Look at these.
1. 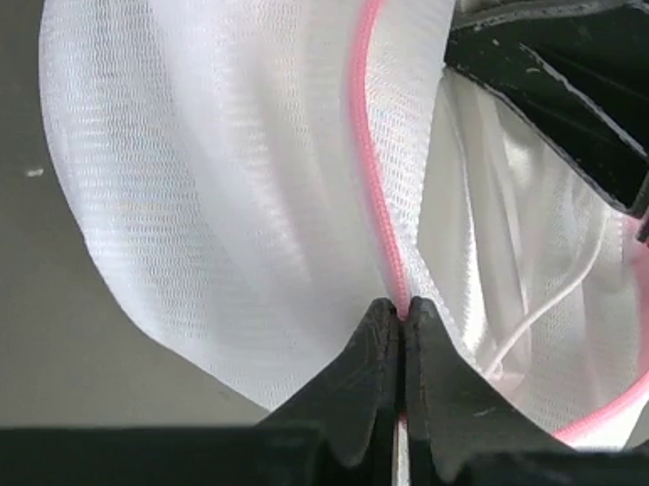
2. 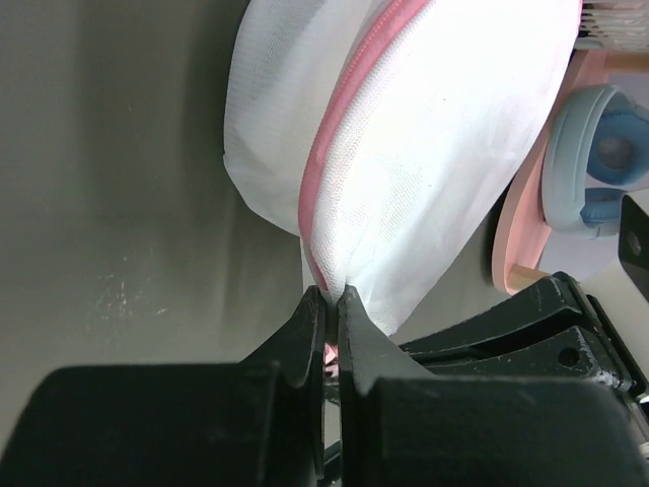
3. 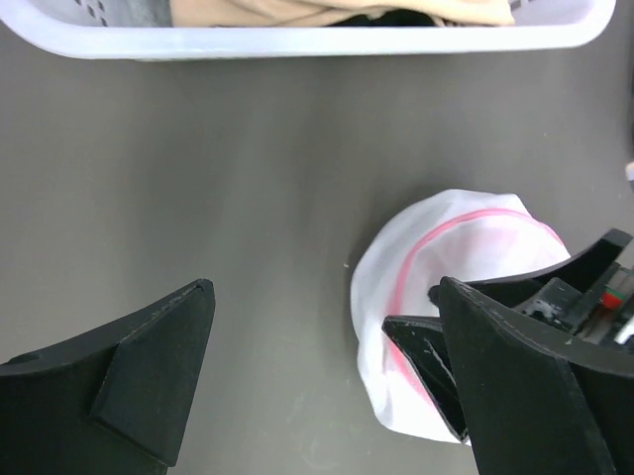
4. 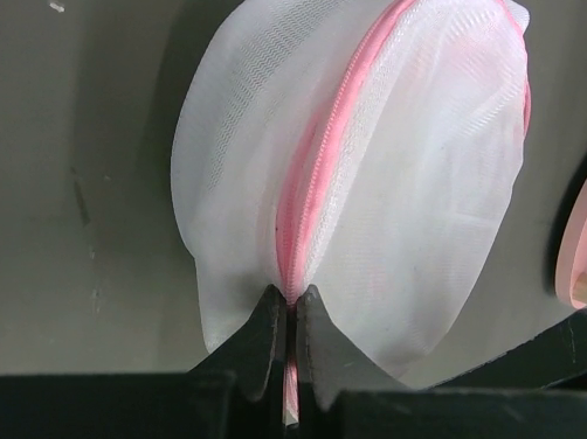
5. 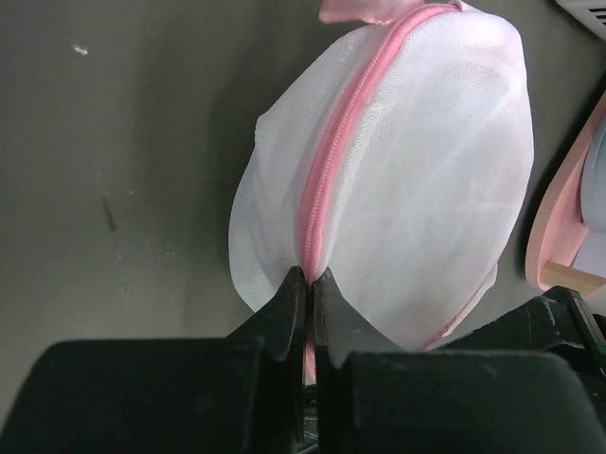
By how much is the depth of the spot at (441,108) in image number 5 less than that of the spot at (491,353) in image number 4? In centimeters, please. 27.9 cm.
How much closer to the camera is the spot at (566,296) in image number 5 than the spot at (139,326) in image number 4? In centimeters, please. 4.1 cm.
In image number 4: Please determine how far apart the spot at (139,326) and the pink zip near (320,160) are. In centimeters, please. About 11.0 cm.
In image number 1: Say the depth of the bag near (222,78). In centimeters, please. About 13.9 cm.
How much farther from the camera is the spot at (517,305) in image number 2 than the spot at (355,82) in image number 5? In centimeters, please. 5.2 cm.
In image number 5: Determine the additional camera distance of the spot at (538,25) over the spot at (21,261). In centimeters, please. About 19.2 cm.
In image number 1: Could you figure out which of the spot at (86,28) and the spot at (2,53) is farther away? The spot at (2,53).
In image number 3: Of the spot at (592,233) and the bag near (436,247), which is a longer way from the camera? The spot at (592,233).
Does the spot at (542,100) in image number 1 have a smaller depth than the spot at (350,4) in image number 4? No.
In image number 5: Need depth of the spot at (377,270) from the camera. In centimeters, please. About 18.3 cm.
